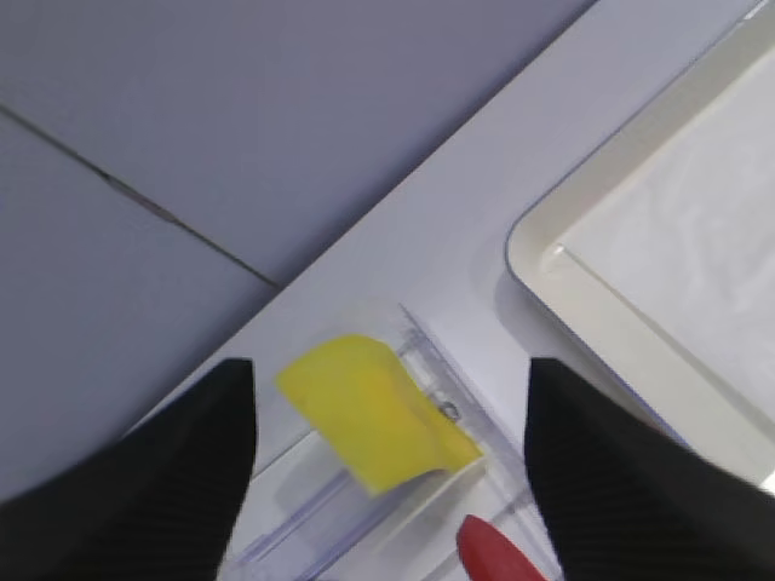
To bring the jaws onto the brighter yellow slice vertically in the wrist view, the gripper should travel 8.5 centimeters down.
The brighter yellow slice lies ahead of the gripper tips, along the gripper axis, by 11.5 centimeters.
Measured left/right from the fingertips, the brighter yellow slice sits 0.6 centimeters left.
